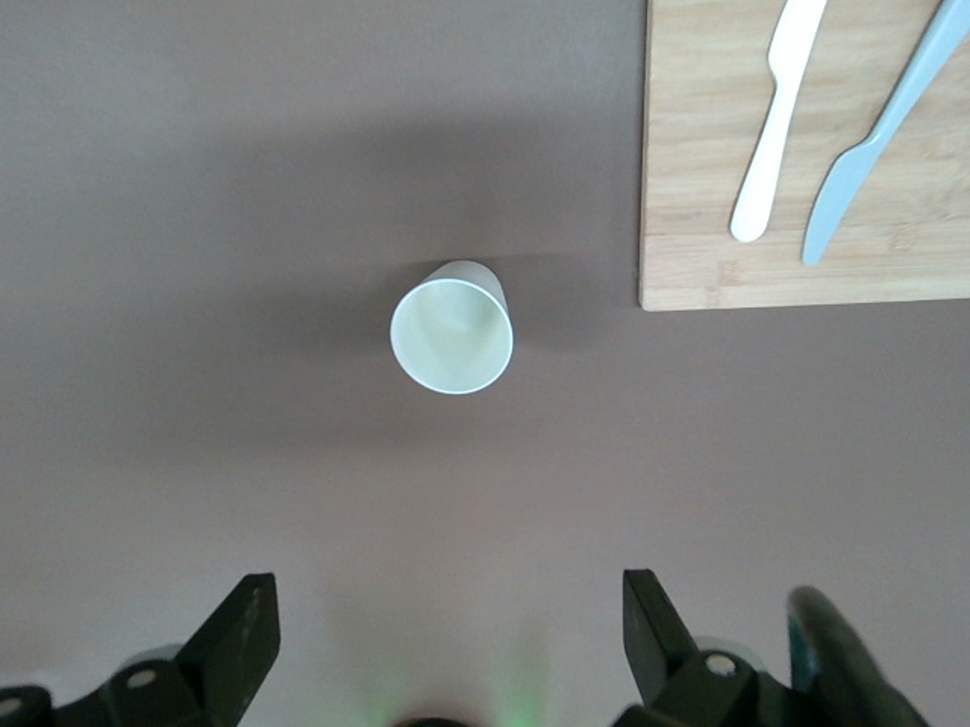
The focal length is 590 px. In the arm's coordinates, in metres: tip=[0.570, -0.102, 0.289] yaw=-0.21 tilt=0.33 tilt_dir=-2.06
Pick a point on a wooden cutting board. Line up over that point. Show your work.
Wooden cutting board: pixel (901, 243)
Going straight down, the gripper lands at: (503, 292)
Gap right in the picture: about 0.265 m
Gap up in the picture: about 0.032 m
Picture right, in the arm's axes = (cos(yaw), sin(yaw)) = (cos(-0.21), sin(-0.21)) = (0.978, -0.208)
Picture up, in the arm's axes = (-sin(yaw), cos(yaw)) = (0.208, 0.978)
Move = gap right * picture right + gap up * picture up = 0.265 * (0.978, -0.208) + 0.032 * (0.208, 0.978) = (0.266, -0.024) m
Goal = tip + move = (0.570, -0.102) + (0.266, -0.024) = (0.836, -0.126) m
Length of the move = sqrt(0.266^2 + (-0.024)^2) = 0.267 m
Lined up before moving (within 0.02 m)? 0.267 >= 0.02, so no
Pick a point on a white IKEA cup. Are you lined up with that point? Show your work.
White IKEA cup: pixel (449, 324)
Going straight down, the gripper lands at: (503, 292)
Gap right in the picture: about -0.042 m
Gap up in the picture: about -0.033 m
Picture right, in the arm's axes = (cos(yaw), sin(yaw)) = (cos(-0.21), sin(-0.21)) = (0.978, -0.208)
Picture up, in the arm's axes = (-sin(yaw), cos(yaw)) = (0.208, 0.978)
Move = gap right * picture right + gap up * picture up = -0.042 * (0.978, -0.208) + (-0.033) * (0.208, 0.978) = (-0.048, -0.024) m
Goal = tip + move = (0.570, -0.102) + (-0.048, -0.024) = (0.522, -0.126) m
Length of the move = sqrt((-0.048)^2 + (-0.024)^2) = 0.054 m
Lined up (within 0.02 m)? 0.054 >= 0.02, so no
